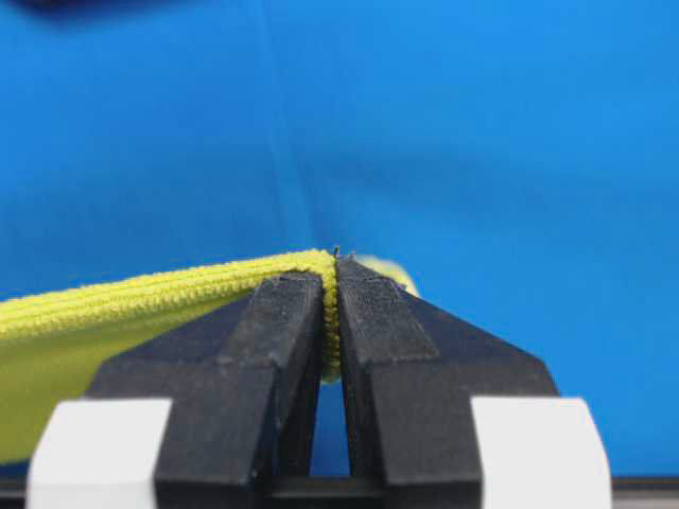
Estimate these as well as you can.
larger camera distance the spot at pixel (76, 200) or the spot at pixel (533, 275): spot at pixel (76, 200)
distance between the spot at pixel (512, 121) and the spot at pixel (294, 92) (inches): 2.8
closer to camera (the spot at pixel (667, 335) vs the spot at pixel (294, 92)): spot at pixel (667, 335)
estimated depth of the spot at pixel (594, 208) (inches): 7.7
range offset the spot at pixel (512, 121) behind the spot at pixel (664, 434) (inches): 1.4
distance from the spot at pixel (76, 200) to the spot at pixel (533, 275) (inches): 5.8
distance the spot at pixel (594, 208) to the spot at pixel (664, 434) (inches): 2.6
